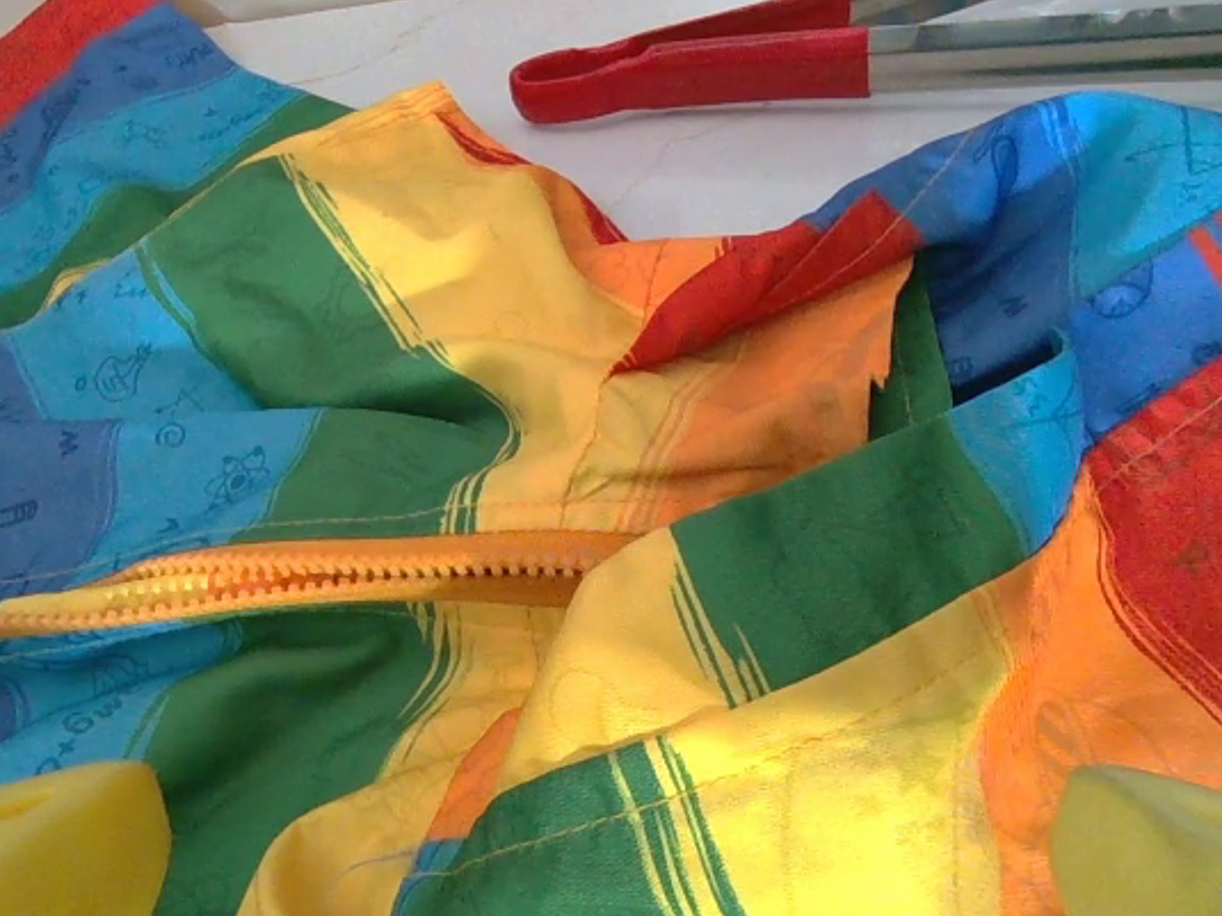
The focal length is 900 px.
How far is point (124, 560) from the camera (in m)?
0.212
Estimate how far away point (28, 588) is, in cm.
21.1
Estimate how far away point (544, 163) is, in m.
0.312
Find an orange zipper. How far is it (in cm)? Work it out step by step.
Pixel: (259, 581)
Opposite edges: (250, 545), (254, 611)
Size in the image = sqrt((254 - 250)^2 + (611 - 545)^2) = 66 px
Actual size ≈ 1.4 cm
Depth = focal length * actual size / size in the image = 900 * 1.4 / 66 = 19.1 cm
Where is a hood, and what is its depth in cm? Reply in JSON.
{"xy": [1006, 222], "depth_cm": 22.3}
